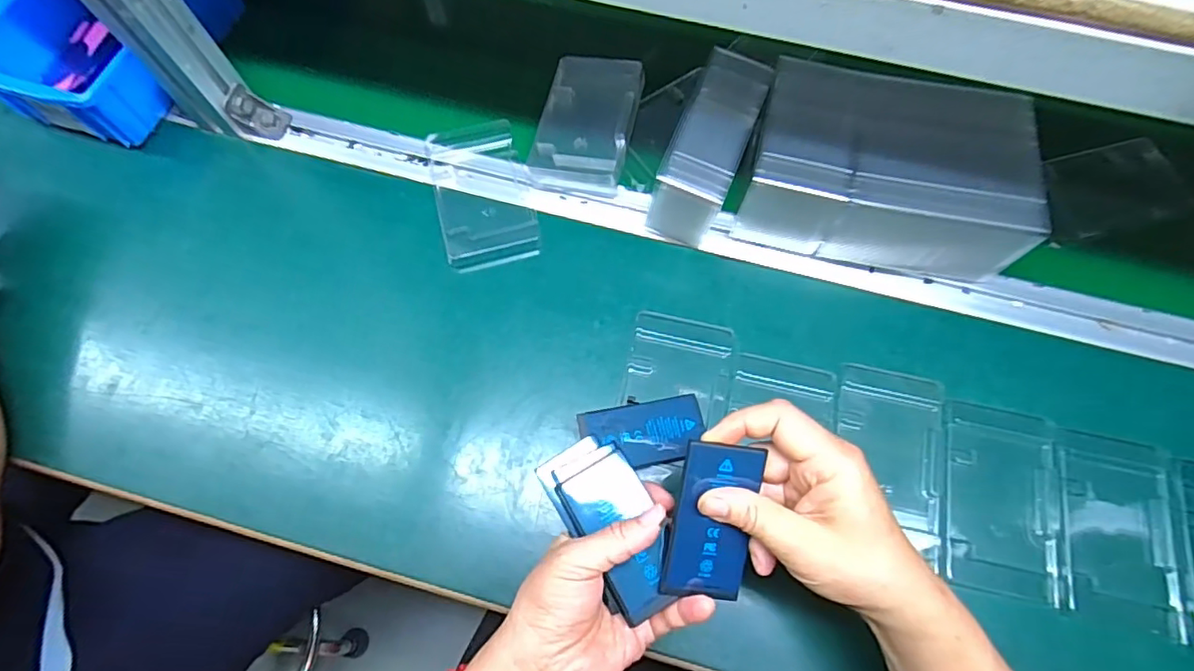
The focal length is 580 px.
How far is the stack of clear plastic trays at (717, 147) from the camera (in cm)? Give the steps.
Endpoints: (744, 56), (668, 239)
Actual span ≈ 15.7 cm
Apparent span = √((744 - 668)² + (239 - 56)²) = 198 px
Distance from the camera = focal length · actual span / apparent span = 580 · 15.7 / 198 = 46.0 cm
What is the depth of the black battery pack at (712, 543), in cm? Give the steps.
Endpoints: (727, 445), (697, 594)
Actual span ≈ 8.4 cm
Apparent span = √((727 - 697)² + (594 - 445)²) = 152 px
Distance from the camera = focal length · actual span / apparent span = 580 · 8.4 / 152 = 32.1 cm
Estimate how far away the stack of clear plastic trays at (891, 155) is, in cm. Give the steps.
Endpoints: (756, 153), (1047, 199)
Actual span ≈ 22.5 cm
Apparent span = √((1047 - 756)² + (199 - 153)²) = 295 px
Distance from the camera = focal length · actual span / apparent span = 580 · 22.5 / 295 = 44.2 cm
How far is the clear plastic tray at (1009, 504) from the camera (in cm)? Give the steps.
Endpoints: (1001, 409), (1005, 596)
Actual span ≈ 13.2 cm
Apparent span = √((1005 - 1001)² + (596 - 409)²) = 187 px
Distance from the camera = focal length · actual span / apparent span = 580 · 13.2 / 187 = 40.9 cm
